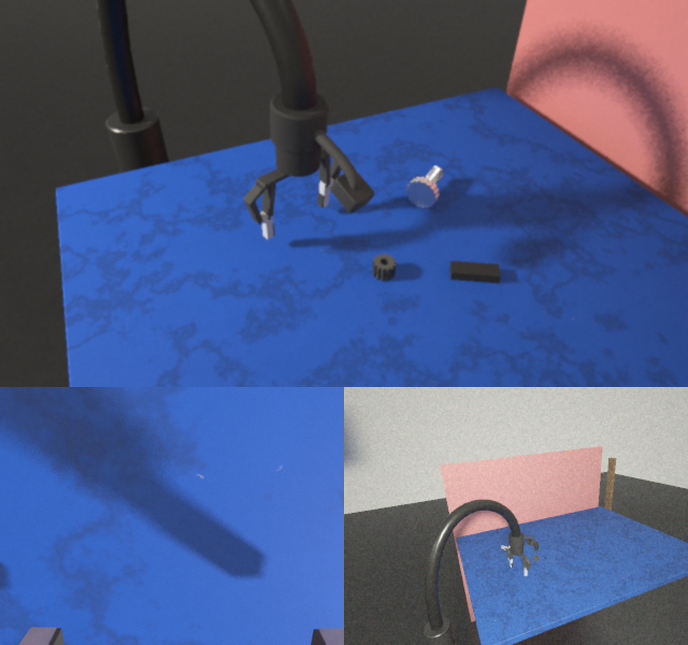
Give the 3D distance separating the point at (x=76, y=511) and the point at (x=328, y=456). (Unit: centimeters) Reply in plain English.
The straight-line distance between the point at (x=76, y=511) and the point at (x=328, y=456) is 8.8 centimetres.
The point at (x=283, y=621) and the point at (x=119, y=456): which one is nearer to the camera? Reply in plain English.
The nearer to the camera, of the point at (x=283, y=621) and the point at (x=119, y=456), is the point at (x=119, y=456).
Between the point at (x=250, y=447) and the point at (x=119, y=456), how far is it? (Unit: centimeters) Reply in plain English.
Taking depth into account, the point at (x=119, y=456) and the point at (x=250, y=447) are 4.3 centimetres apart.
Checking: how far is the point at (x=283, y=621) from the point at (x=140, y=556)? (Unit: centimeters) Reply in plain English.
Going straight from the point at (x=283, y=621) to the point at (x=140, y=556) covers 6.7 centimetres.
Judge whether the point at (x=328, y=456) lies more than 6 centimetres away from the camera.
yes
